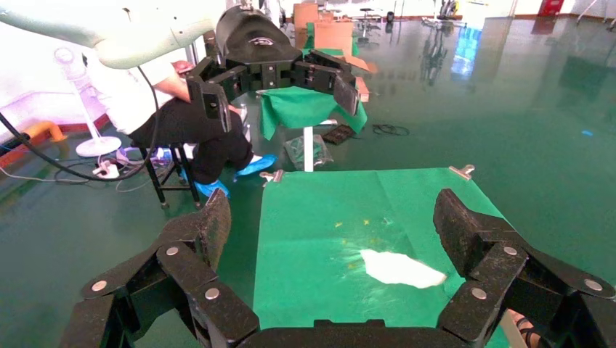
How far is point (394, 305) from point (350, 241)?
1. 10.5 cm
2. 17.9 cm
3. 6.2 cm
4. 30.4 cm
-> 2
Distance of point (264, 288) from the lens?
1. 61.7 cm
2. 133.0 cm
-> 1
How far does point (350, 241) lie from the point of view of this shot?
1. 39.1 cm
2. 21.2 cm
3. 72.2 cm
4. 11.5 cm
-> 3
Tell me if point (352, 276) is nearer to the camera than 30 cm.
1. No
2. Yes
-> 1
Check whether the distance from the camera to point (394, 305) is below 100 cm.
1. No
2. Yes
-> 2
